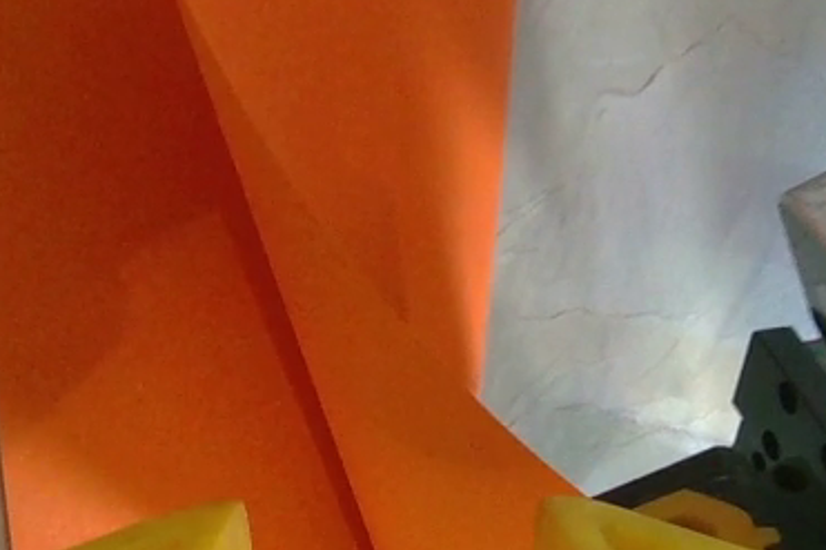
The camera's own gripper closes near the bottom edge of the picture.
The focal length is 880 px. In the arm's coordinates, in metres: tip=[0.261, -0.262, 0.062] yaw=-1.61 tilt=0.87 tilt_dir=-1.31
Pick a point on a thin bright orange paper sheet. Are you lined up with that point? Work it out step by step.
Thin bright orange paper sheet: pixel (152, 67)
Where the gripper would land if lowered vertically: (156, 426)
Error right in the image ~ 0.002 m
Error up in the image ~ 0.048 m
Image right, in the arm's axes = (cos(yaw), sin(yaw)) = (cos(-1.61), sin(-1.61)) = (-0.039, -0.999)
Image up, in the arm's axes = (-sin(yaw), cos(yaw)) = (0.999, -0.039)
Move = error right * image right + error up * image up = 0.002 * (-0.039, -0.999) + 0.048 * (0.999, -0.039) = (0.048, -0.004) m
Goal = tip + move = (0.261, -0.262) + (0.048, -0.004) = (0.309, -0.266) m
Distance to move = sqrt(0.048**2 + (-0.004)**2) = 0.048 m
Lined up (within 0.02 m)? 0.048 >= 0.02, so no
